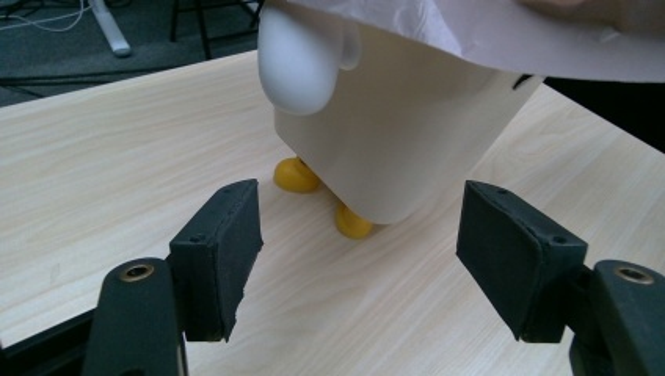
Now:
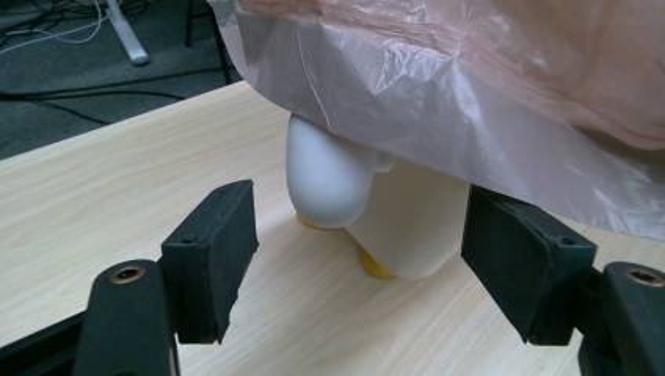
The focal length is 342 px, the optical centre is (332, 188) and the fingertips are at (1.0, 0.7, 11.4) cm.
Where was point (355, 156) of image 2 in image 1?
[317, 33]
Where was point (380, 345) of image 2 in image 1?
[351, 298]
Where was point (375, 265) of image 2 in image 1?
[349, 224]
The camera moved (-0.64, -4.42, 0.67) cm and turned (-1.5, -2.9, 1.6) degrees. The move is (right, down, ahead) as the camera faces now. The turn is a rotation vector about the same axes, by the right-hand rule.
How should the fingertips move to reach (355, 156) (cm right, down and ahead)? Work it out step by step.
Same point in image 1: (317, 33)
Lens distortion: small
Without the rotation = (317, 33) rotated by (1.5, 2.9, -1.6) degrees = (330, 23)
Shift in y = 23 - 156 = -133 px
Pixels from centre = 23 - 188 = -165 px
Depth = (focal length × move down - pixels from centre × move ahead) / shift = (342 × (-4.42) - (-165) × 0.67) / (-133) = (-1511.64 - (-110.55)) / (-133) = -1401.09 / (-133) = 10.5 cm
Right of the camera = (x - centre x) × depth / focal length = (355 - 332) × 10.5 / 342 = 0.7 cm
Down from the camera = (y - centre y) × depth / focal length = (156 - 188) × 10.5 / 342 = -1.0 cm
Offset = (right, down, depth) - fingertips = (0.7, -1.0, 10.5) - (1.0, 0.7, 11.4) = (-0.3, -1.7, -0.9) cm
Would closing now pinch that exact spot? no
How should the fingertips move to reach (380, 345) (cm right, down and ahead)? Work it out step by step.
Same point in image 1: (351, 298)
Lens distortion: small
Without the rotation = (351, 298) rotated by (1.5, 2.9, -1.6) degrees = (371, 288)
Shift in y = 288 - 345 = -57 px
Pixels from centre = 288 - 188 = 100 px
Depth = (focal length × move down - pixels from centre × move ahead) / shift = (342 × (-4.42) - 100 × 0.67) / (-57) = (-1511.64 - 67) / (-57) = -1578.64 / (-57) = 27.7 cm
Right of the camera = (x - centre x) × depth / focal length = (380 - 332) × 27.7 / 342 = 3.9 cm
Down from the camera = (y - centre y) × depth / focal length = (345 - 188) × 27.7 / 342 = 12.7 cm
Offset = (right, down, depth) - fingertips = (3.9, 12.7, 27.7) - (1.0, 0.7, 11.4) = (2.9, 12.0, 16.3) cm
Would closing now pinch that exact spot? no
